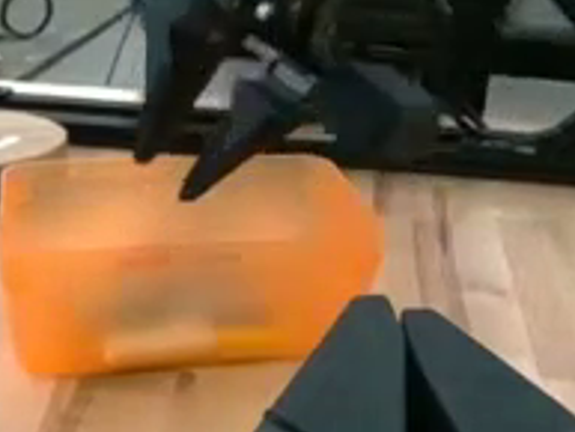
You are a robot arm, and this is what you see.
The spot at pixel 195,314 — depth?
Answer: Approximately 16.8 inches.
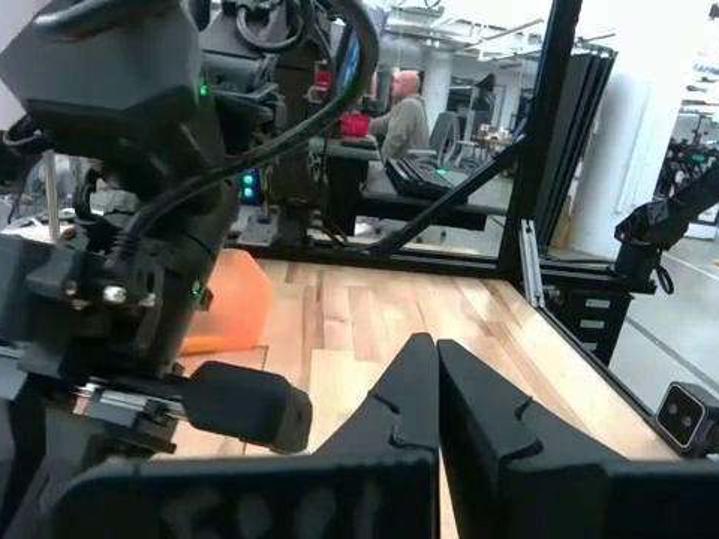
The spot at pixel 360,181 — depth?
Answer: Approximately 36.3 inches.
